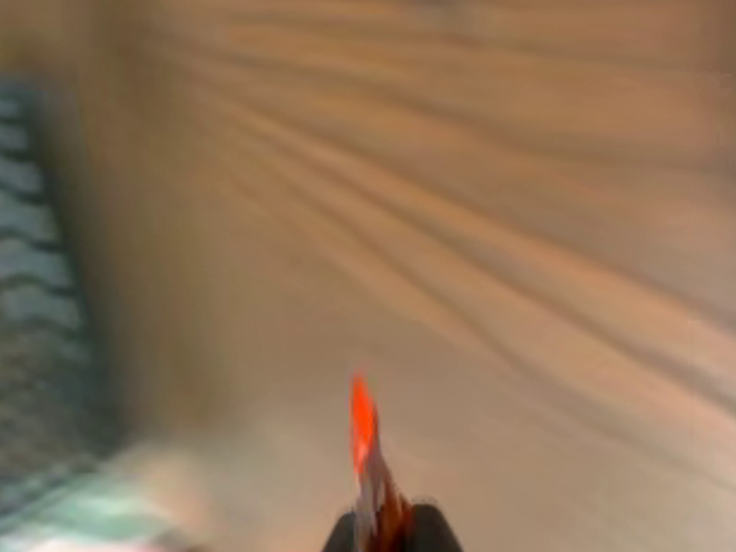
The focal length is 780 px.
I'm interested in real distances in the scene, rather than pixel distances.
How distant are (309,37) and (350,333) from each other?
0.088 meters

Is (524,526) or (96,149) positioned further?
(96,149)

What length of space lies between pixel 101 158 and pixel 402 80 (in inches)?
12.01

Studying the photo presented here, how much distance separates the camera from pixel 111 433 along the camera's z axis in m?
0.640

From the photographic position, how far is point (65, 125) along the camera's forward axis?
0.483 m

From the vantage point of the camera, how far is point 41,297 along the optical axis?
0.573m

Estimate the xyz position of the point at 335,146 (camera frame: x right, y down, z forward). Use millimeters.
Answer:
(-8, -34, 206)

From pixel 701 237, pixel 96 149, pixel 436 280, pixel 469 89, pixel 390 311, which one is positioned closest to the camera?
pixel 701 237

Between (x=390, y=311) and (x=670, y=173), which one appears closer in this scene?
(x=670, y=173)

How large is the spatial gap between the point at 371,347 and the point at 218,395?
185mm

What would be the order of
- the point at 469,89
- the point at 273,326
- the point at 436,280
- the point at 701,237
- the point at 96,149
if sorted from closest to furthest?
the point at 701,237 < the point at 469,89 < the point at 436,280 < the point at 273,326 < the point at 96,149

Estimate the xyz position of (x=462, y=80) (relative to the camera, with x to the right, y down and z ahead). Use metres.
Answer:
(0.019, -0.039, 0.154)

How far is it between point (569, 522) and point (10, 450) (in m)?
0.531

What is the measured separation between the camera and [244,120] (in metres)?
0.248

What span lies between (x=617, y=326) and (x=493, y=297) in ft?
0.113

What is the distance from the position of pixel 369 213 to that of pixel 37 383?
0.469 metres

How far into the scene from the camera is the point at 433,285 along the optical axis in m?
0.187

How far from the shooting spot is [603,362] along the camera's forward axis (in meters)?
0.146

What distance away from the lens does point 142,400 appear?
58.6 centimetres

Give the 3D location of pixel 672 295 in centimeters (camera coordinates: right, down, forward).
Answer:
(5.0, 0.3, 12.7)

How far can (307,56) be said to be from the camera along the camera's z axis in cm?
20.2

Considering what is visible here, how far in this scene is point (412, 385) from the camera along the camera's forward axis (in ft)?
0.701

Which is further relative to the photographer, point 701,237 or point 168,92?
point 168,92
